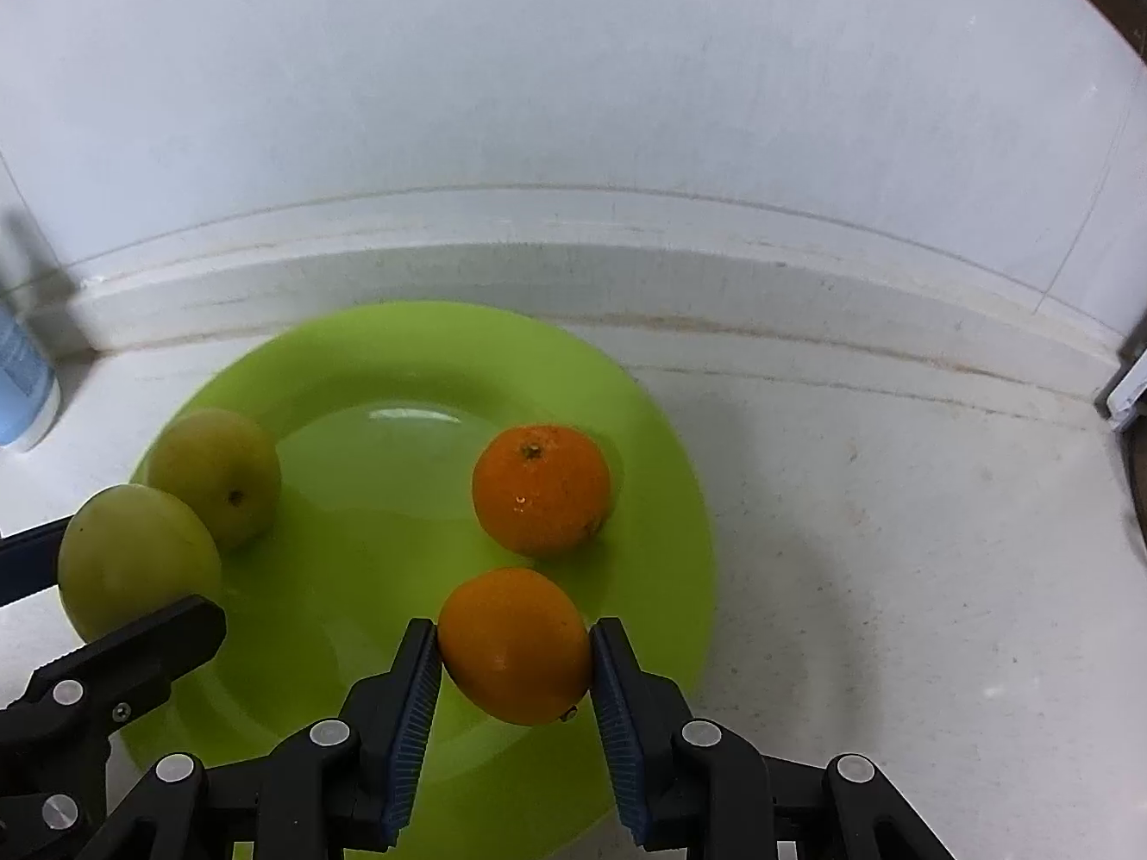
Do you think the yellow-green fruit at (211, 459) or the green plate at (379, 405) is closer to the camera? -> yellow-green fruit
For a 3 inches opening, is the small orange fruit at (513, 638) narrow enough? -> yes
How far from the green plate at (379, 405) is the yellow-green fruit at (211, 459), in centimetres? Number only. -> 7.6
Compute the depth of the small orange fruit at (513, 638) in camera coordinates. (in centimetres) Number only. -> 10.6
